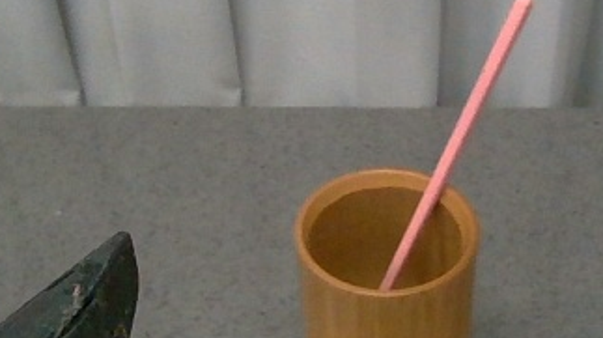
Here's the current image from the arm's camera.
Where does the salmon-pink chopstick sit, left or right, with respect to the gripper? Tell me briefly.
right
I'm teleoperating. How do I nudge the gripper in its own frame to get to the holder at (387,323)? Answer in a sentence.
It's 0.1 cm right, 16.4 cm down and 13.6 cm forward in the gripper's frame.
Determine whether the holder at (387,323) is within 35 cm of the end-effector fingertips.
yes
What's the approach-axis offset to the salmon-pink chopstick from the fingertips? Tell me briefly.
20.2 cm in the pointing direction.
